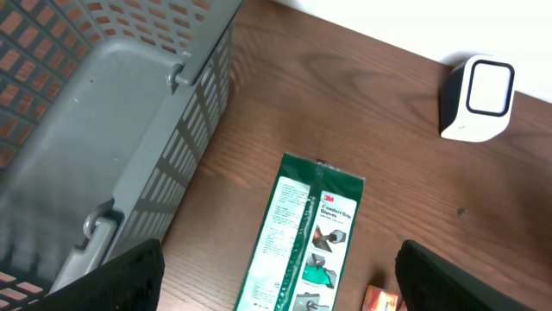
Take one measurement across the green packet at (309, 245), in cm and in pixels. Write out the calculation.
Real size: about 13.5 cm
Edge pixels: (260, 231), (346, 256)
Size in pixels = sqrt((346 - 260)^2 + (256 - 231)^2) = 90 px
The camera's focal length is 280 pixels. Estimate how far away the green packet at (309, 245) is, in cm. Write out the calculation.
Distance = focal length * real size / size in pixels = 280 * 13.5 / 90 = 42.0 cm
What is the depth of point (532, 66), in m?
0.47
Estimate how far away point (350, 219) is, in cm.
43.8
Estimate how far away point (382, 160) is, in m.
0.47
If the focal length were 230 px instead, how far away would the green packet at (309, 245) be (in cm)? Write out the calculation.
Distance = focal length * real size / size in pixels = 230 * 13.5 / 90 = 34.5 cm
